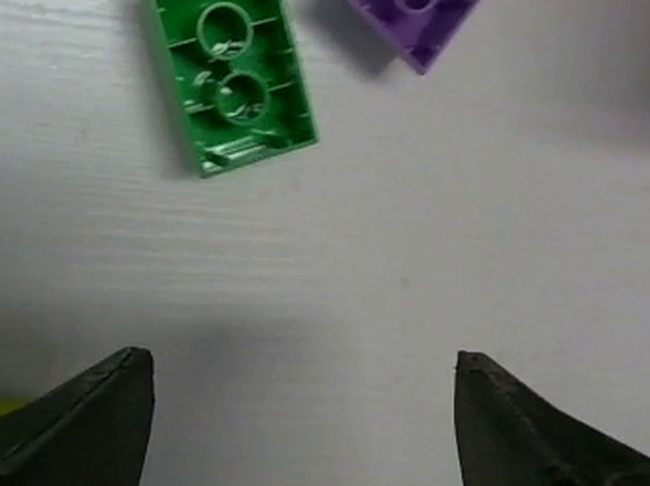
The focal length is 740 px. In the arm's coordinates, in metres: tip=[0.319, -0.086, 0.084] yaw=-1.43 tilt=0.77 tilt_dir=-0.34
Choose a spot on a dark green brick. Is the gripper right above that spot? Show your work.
Dark green brick: pixel (228, 63)
Where the gripper would land: (211, 294)
Gap right in the image ≈ 0.003 m
Gap up in the image ≈ 0.062 m
Image right, in the arm's axes = (cos(yaw), sin(yaw)) = (cos(-1.43), sin(-1.43)) = (0.140, -0.990)
Image up, in the arm's axes = (-sin(yaw), cos(yaw)) = (0.990, 0.140)
Move = gap right * image right + gap up * image up = 0.003 * (0.140, -0.990) + 0.062 * (0.990, 0.140) = (0.062, 0.006) m
Target = tip + move = (0.319, -0.086) + (0.062, 0.006) = (0.381, -0.080) m
Length of the move = sqrt(0.062^2 + 0.006^2) = 0.062 m
Lined up (within 0.02 m)? 0.062 >= 0.02, so no
